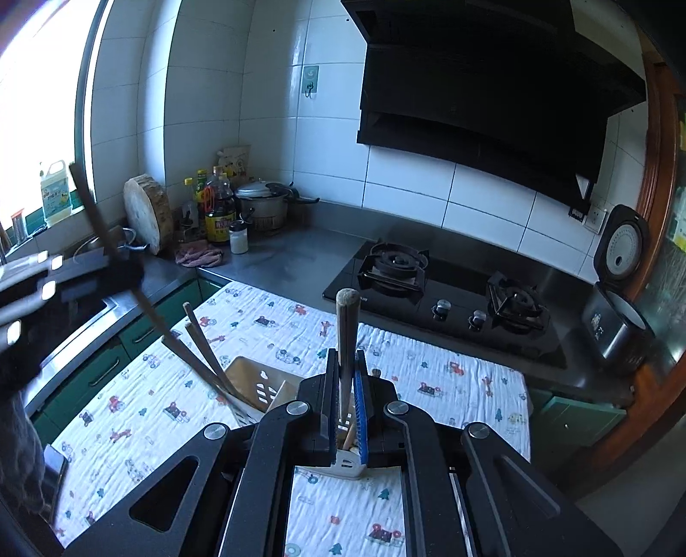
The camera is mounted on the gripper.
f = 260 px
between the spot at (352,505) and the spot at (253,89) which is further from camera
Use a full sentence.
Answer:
Looking at the spot at (352,505) and the spot at (253,89), the one further back is the spot at (253,89).
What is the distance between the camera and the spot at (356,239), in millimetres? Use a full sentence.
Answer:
Along the camera's viewing axis, the spot at (356,239) is 1040 millimeters out.
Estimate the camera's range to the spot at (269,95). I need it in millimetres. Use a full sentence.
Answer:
The camera sees the spot at (269,95) at a depth of 898 millimeters.
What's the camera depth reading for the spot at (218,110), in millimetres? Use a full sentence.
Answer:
Looking through the camera, the spot at (218,110) is about 864 millimeters away.
